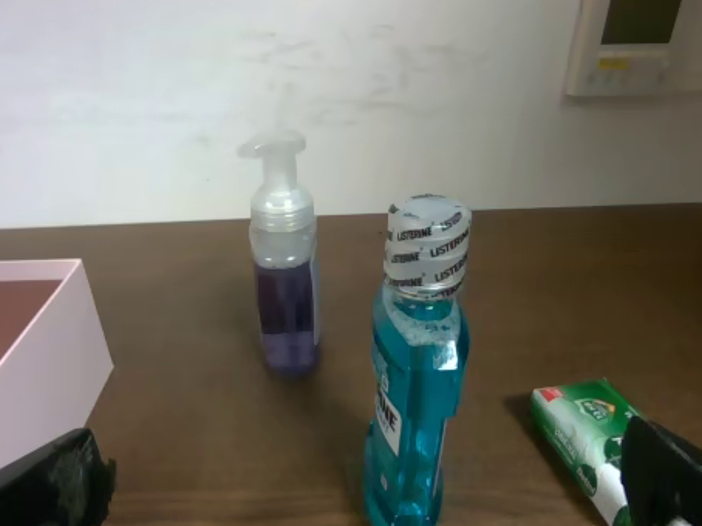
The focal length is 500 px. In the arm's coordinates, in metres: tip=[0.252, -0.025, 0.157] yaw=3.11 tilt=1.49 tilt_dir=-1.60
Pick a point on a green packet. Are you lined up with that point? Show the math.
Green packet: at (585, 441)
Where the gripper would land if it went straight down: below the picture
Gap right in the picture ≈ 0.135 m
Gap up in the picture ≈ 0.132 m
Picture right, in the arm's axes = (cos(yaw), sin(yaw)) = (cos(3.11), sin(3.11)) = (-1.000, 0.032)
Picture up, in the arm's axes = (-sin(yaw), cos(yaw)) = (-0.032, -1.000)
Move = gap right × picture right + gap up × picture up = 0.135 × (-1.000, 0.032) + 0.132 × (-0.032, -1.000) = (-0.139, -0.128) m
New position = tip + move = (0.252, -0.025) + (-0.139, -0.128) = (0.113, -0.153) m
Distance to move = √((-0.139)² + (-0.128)²) = 0.189 m
Lined up (within 0.02 m)? 0.189 ≥ 0.02, so no
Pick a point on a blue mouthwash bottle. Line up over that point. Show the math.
Blue mouthwash bottle: at (415, 399)
Where the gripper would land if it went straight down: below the picture
Gap right in the picture ≈ 0.028 m
Gap up in the picture ≈ 0.081 m
Picture right, in the arm's axes = (cos(yaw), sin(yaw)) = (cos(3.11), sin(3.11)) = (-1.000, 0.032)
Picture up, in the arm's axes = (-sin(yaw), cos(yaw)) = (-0.032, -1.000)
Move = gap right × picture right + gap up × picture up = 0.028 × (-1.000, 0.032) + 0.081 × (-0.032, -1.000) = (-0.031, -0.080) m
New position = tip + move = (0.252, -0.025) + (-0.031, -0.080) = (0.221, -0.105) m
Distance to move = √((-0.031)² + (-0.080)²) = 0.086 m
Lined up before moving (within 0.02 m)? 0.086 ≥ 0.02, so no
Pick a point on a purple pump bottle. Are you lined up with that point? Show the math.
Purple pump bottle: at (283, 290)
Where the gripper would land if it went straight down: below the picture
Gap right in the picture ≈ -0.040 m
Gap up in the picture ≈ 0.220 m
Picture right, in the arm's axes = (cos(yaw), sin(yaw)) = (cos(3.11), sin(3.11)) = (-1.000, 0.032)
Picture up, in the arm's axes = (-sin(yaw), cos(yaw)) = (-0.032, -1.000)
Move = gap right × picture right + gap up × picture up = -0.040 × (-1.000, 0.032) + 0.220 × (-0.032, -1.000) = (0.033, -0.221) m
New position = tip + move = (0.252, -0.025) + (0.033, -0.221) = (0.285, -0.246) m
Distance to move = √(0.033² + (-0.221)²) = 0.223 m
Lined up (within 0.02 m)? 0.223 ≥ 0.02, so no
